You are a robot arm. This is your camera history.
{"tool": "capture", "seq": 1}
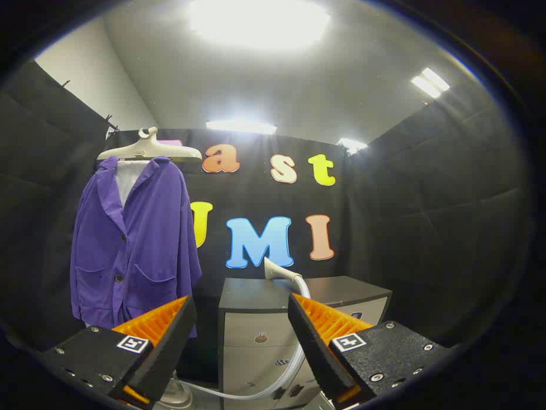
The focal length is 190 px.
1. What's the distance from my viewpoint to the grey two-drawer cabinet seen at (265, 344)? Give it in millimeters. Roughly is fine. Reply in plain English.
The grey two-drawer cabinet seen at (265, 344) is at a depth of 380 millimetres.
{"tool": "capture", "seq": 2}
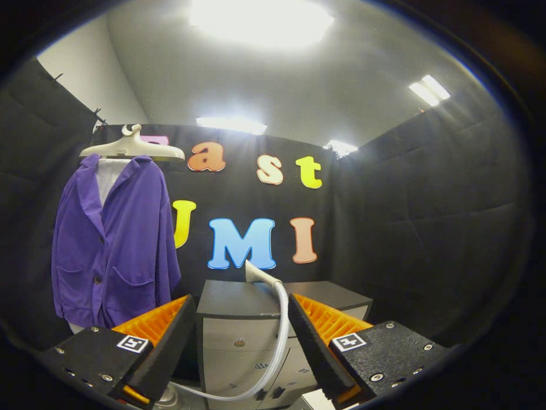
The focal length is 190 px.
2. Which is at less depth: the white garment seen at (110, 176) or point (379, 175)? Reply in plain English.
Between the white garment seen at (110, 176) and point (379, 175), the lens is nearest to the white garment seen at (110, 176).
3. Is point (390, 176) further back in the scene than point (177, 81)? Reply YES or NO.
NO
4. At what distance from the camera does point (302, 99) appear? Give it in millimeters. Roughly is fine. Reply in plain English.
The camera is separated from point (302, 99) by 2534 millimetres.
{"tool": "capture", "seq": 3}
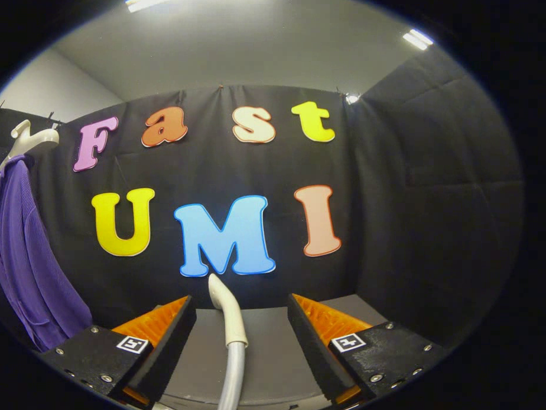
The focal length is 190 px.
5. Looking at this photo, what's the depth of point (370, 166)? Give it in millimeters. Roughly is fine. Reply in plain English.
The z-distance from the camera to point (370, 166) is 751 millimetres.
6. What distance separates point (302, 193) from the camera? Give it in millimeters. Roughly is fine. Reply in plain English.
The depth of point (302, 193) is 751 millimetres.
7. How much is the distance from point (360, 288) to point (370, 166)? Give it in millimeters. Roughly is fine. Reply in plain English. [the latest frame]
The distance from point (360, 288) to point (370, 166) is 599 millimetres.
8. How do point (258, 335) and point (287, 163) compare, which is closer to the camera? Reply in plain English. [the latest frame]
Out of point (258, 335) and point (287, 163), closest to the camera is point (258, 335).
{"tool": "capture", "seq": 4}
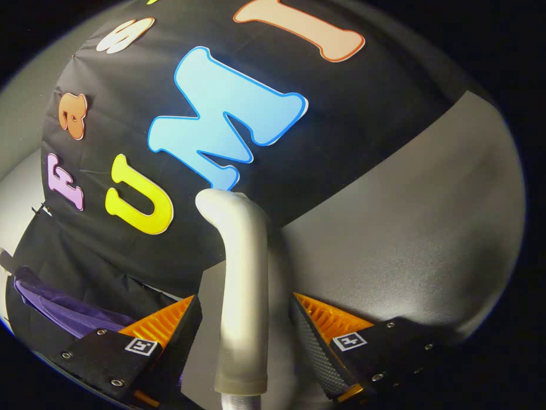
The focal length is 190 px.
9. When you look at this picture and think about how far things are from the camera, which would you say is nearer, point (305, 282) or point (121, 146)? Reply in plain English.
Looking at point (305, 282) and point (121, 146), what sits nearer the lens is point (305, 282).
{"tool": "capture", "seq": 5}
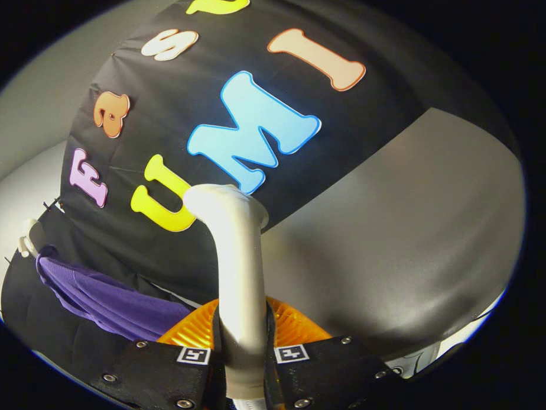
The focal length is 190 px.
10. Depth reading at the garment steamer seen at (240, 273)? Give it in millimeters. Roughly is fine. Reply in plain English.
The distance between the lens and the garment steamer seen at (240, 273) is 109 millimetres.
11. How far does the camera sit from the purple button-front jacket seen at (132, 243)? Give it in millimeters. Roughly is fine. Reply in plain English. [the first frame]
From where the picture was taken, the purple button-front jacket seen at (132, 243) is about 363 millimetres away.
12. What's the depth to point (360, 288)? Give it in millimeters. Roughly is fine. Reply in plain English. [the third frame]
The distance between the lens and point (360, 288) is 735 millimetres.
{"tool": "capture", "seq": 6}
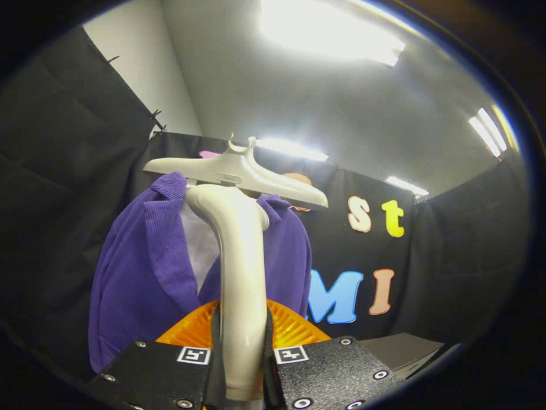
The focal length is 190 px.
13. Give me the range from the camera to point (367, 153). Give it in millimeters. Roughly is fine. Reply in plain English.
The distance from the camera to point (367, 153) is 2846 millimetres.
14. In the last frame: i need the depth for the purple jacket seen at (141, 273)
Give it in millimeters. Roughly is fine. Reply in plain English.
The estimated depth of the purple jacket seen at (141, 273) from the camera is 216 millimetres.
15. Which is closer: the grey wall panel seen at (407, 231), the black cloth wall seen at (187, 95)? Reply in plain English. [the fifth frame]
Weighing the grey wall panel seen at (407, 231) against the black cloth wall seen at (187, 95) for camera distance, the nearer is the grey wall panel.
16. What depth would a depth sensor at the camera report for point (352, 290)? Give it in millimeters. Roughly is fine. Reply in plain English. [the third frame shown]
The distance between the camera and point (352, 290) comes out to 736 millimetres.
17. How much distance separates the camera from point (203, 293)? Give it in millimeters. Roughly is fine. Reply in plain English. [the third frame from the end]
Seen from the camera, point (203, 293) lies at a depth of 338 millimetres.
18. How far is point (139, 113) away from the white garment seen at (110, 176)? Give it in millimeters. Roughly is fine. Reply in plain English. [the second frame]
Point (139, 113) and the white garment seen at (110, 176) are 3354 millimetres apart.
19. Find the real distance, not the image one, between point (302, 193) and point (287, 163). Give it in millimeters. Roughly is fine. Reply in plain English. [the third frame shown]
The segment joining point (302, 193) and point (287, 163) has a length of 148 millimetres.
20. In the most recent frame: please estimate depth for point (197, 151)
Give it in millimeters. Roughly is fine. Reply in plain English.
Relative to the camera, point (197, 151) sits at a depth of 1046 millimetres.
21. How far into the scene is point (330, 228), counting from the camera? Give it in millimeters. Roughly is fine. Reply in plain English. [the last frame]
The estimated depth of point (330, 228) from the camera is 951 millimetres.
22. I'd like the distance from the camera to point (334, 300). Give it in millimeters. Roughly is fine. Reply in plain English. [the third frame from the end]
The distance from the camera to point (334, 300) is 147 millimetres.
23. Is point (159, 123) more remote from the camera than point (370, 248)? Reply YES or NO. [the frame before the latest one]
YES
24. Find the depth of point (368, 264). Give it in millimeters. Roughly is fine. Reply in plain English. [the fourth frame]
From the lens, point (368, 264) is about 139 millimetres away.
